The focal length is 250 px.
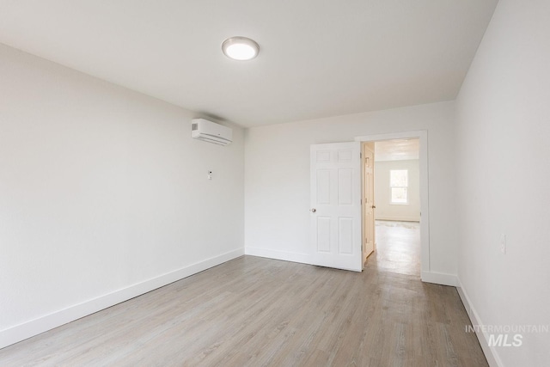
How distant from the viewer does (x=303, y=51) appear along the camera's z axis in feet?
7.31

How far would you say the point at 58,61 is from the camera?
2416 millimetres

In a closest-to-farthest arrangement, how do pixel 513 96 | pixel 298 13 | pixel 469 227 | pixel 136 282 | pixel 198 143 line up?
pixel 513 96, pixel 298 13, pixel 469 227, pixel 136 282, pixel 198 143

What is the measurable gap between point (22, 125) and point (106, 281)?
5.85 ft

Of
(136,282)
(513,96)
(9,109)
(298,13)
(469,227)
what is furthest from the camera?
(136,282)

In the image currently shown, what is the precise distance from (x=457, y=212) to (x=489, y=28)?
2295 mm

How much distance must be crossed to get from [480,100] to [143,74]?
327cm

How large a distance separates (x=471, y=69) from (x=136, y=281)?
4.45 meters

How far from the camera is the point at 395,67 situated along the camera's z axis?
254 cm

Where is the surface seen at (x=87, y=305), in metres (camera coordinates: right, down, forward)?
(-2.00, 1.30, 2.64)

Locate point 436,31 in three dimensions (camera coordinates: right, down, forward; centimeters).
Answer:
(127, -119, 195)

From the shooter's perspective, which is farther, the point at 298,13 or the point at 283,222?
the point at 283,222

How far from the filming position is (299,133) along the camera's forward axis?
4.63 meters

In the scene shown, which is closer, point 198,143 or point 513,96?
point 513,96

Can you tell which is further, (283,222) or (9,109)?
(283,222)

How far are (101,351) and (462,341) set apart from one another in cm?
309

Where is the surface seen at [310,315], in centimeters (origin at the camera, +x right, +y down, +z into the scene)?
(38, 141, 265)

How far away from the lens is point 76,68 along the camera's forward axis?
8.38ft

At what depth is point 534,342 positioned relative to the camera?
1200mm

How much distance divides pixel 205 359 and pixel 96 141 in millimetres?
2486

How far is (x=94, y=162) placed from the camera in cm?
274

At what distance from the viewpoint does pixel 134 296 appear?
3.09 m

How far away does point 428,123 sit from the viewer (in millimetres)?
3633
